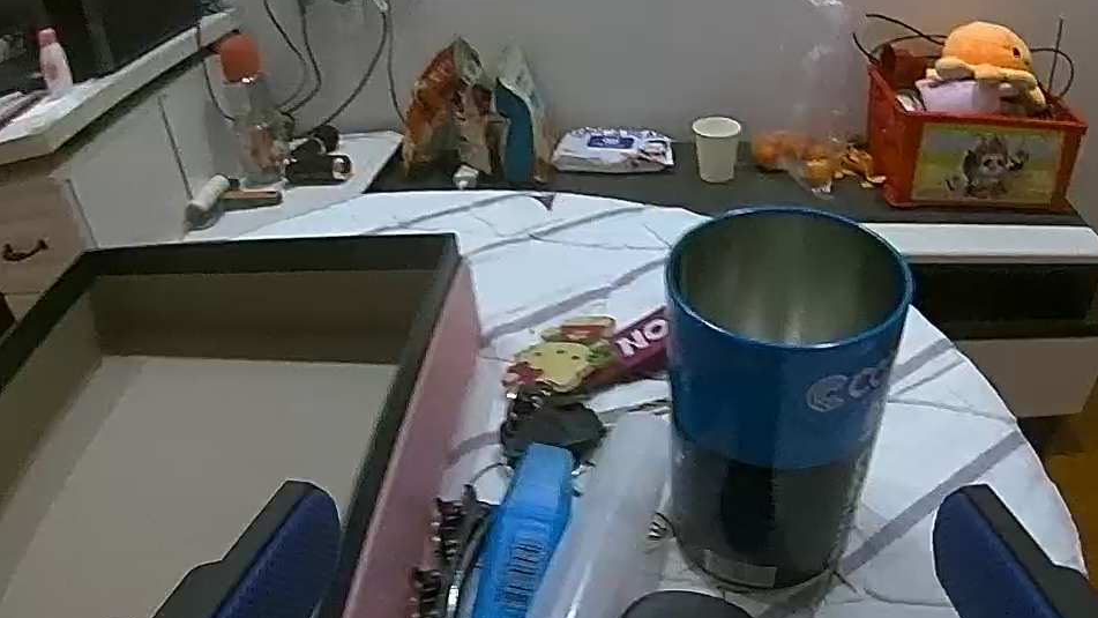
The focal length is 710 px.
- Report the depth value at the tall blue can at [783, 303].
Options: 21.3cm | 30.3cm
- 21.3cm
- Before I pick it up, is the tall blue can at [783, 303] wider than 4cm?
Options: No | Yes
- Yes
